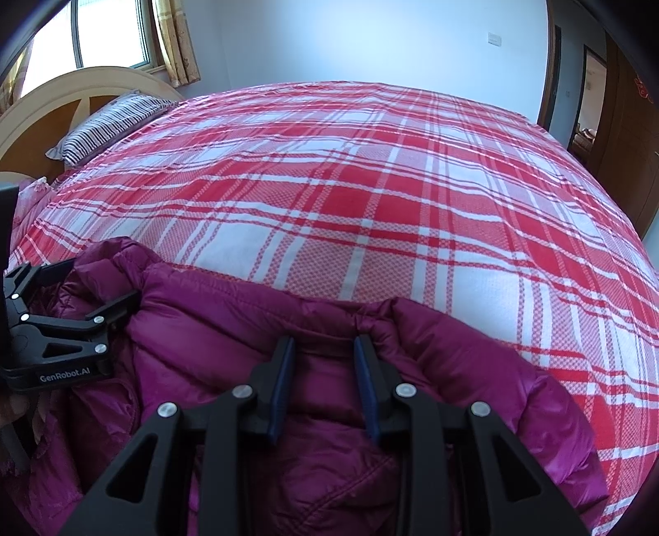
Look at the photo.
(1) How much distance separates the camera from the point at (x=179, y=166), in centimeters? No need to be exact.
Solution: 29 centimeters.
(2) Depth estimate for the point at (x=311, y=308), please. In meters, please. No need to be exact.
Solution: 0.12 meters.
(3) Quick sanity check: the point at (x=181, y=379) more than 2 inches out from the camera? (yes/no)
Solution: Yes.
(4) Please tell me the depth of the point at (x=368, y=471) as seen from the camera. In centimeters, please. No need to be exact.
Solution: 8 centimeters.
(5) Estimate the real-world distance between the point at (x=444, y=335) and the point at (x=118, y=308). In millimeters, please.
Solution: 186 millimeters.
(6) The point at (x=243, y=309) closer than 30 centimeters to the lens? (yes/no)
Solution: Yes.
